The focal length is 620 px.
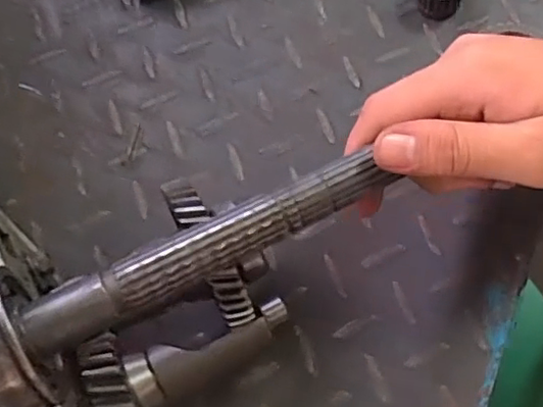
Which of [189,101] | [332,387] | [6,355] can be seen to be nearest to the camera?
[6,355]

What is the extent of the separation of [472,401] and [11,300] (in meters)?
0.206

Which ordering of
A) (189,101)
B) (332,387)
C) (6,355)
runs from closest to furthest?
1. (6,355)
2. (332,387)
3. (189,101)

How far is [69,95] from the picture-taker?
391mm

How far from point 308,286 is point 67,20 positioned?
0.229 metres

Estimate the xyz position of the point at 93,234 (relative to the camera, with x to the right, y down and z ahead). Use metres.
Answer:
(-0.093, 0.016, 0.361)

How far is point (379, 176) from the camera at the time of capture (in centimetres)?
24.8

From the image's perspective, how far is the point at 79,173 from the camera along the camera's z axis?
370 millimetres

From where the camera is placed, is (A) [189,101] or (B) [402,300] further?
(A) [189,101]

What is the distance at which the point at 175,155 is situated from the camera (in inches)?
14.44

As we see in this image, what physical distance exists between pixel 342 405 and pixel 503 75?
0.580 feet

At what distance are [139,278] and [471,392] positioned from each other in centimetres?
17.1

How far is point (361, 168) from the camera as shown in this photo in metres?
0.249

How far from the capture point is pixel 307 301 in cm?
32.6

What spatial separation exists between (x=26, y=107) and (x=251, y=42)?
136 millimetres

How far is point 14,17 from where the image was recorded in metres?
0.417

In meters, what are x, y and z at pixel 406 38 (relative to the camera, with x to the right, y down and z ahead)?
(0.084, -0.103, 0.372)

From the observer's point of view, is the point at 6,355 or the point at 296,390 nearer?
the point at 6,355

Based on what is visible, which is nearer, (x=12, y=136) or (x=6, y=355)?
(x=6, y=355)

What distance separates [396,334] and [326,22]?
0.641 ft

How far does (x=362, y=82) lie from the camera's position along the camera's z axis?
36.5cm

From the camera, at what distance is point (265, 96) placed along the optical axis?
0.373 metres

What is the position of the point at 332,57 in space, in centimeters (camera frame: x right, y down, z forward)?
(3.8, -9.0, 37.7)
